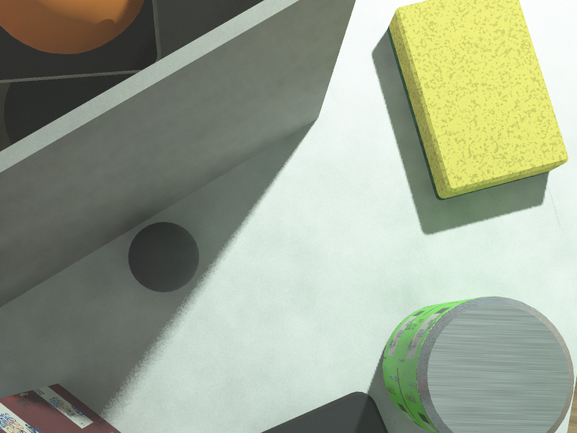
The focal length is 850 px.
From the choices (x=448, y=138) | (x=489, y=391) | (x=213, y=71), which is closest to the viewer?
(x=213, y=71)

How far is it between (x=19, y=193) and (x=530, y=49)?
31.3 centimetres

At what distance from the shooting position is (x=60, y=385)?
48.6 centimetres

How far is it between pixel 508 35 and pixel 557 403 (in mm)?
219

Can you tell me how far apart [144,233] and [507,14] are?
0.805ft

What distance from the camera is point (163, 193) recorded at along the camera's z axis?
1.510 feet

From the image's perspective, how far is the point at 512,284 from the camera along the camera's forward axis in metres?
0.508

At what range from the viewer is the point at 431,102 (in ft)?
1.601

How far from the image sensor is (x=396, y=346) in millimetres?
462

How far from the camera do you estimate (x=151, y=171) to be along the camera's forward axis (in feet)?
1.315

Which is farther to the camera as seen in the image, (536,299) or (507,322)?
(536,299)

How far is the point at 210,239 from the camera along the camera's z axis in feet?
1.652

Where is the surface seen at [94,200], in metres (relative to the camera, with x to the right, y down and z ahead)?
(-0.089, -0.007, 0.390)

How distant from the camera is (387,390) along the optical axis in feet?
1.606

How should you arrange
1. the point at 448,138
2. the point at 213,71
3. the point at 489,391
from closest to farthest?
the point at 213,71
the point at 489,391
the point at 448,138

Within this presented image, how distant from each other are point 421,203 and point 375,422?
0.132 metres

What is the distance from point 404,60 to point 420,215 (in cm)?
9.2

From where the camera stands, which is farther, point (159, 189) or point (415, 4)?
point (415, 4)

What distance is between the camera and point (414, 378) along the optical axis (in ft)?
1.309

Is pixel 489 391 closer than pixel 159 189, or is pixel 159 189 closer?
pixel 489 391

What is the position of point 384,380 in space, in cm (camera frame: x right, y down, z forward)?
(5.6, 9.6, 49.7)

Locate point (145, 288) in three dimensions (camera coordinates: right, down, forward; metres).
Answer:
(-0.084, 0.042, 0.498)

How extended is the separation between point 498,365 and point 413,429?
11.9 cm
